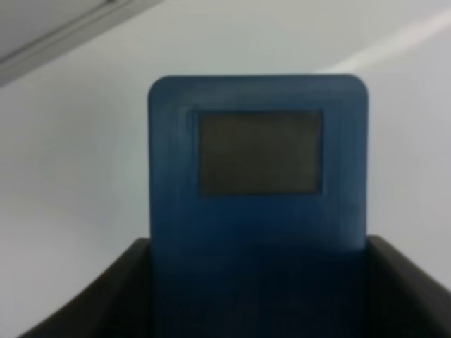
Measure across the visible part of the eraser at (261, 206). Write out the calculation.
Physical size ~ 5.1 cm
Endpoints: (150, 206), (365, 206)
Apparent size = 365 - 150 = 215 px
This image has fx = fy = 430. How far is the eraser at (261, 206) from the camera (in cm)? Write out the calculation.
Depth = focal length * physical size / apparent size = 430 * 5.1 / 215 = 10.2 cm
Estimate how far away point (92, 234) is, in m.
0.31
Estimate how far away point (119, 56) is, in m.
0.31
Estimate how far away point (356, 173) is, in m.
0.10
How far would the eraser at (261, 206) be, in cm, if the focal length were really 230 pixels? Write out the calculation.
Depth = focal length * physical size / apparent size = 230 * 5.1 / 215 = 5.5 cm
